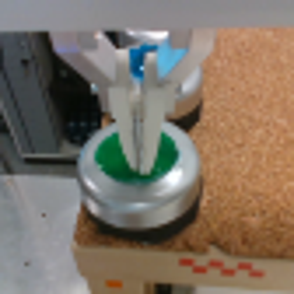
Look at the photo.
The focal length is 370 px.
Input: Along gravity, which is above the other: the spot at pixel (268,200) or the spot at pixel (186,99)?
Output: The spot at pixel (186,99).
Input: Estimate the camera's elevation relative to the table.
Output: Roughly 0.181 m.
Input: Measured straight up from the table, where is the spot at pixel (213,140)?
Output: Roughly 0.000 m.
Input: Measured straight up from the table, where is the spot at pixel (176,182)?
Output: Roughly 0.035 m.
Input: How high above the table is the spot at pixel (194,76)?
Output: Roughly 0.037 m.
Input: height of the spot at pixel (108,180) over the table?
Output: Roughly 0.036 m.
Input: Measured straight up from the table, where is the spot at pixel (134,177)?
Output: Roughly 0.039 m.
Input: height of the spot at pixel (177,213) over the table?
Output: Roughly 0.021 m.
